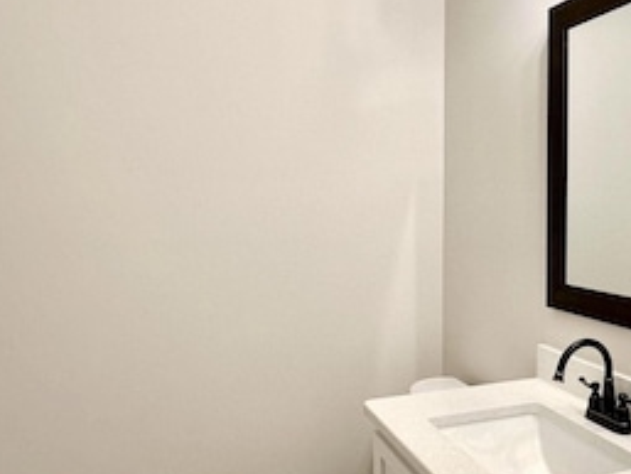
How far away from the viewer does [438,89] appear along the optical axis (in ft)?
8.18

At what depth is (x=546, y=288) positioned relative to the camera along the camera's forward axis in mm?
1786

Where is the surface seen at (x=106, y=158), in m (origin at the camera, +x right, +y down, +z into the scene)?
(-0.62, -0.25, 2.29)

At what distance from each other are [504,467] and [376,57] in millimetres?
1574

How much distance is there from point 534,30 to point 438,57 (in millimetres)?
674

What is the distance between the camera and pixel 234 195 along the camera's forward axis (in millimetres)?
2367

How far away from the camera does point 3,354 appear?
2.26 m

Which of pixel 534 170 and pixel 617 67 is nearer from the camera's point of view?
pixel 617 67

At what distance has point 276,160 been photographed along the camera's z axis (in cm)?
239

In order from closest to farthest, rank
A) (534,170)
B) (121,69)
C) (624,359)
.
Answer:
(624,359) < (534,170) < (121,69)

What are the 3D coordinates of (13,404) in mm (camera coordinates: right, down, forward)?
(-874, 514, 2274)

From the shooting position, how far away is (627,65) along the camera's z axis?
144cm

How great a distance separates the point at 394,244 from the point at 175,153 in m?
0.83

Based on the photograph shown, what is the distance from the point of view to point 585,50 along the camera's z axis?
5.22 ft

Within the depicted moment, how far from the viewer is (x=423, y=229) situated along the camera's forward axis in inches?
98.9

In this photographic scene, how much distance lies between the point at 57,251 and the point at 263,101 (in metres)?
0.81

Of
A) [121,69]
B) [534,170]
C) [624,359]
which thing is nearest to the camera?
[624,359]

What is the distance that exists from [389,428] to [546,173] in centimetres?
86

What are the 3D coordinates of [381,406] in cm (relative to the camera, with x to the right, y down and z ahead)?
(18, 42, 159)

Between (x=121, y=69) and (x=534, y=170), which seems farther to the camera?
(x=121, y=69)

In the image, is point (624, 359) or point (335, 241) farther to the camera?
point (335, 241)

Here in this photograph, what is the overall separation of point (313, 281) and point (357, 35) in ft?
3.05

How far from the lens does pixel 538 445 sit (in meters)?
1.53
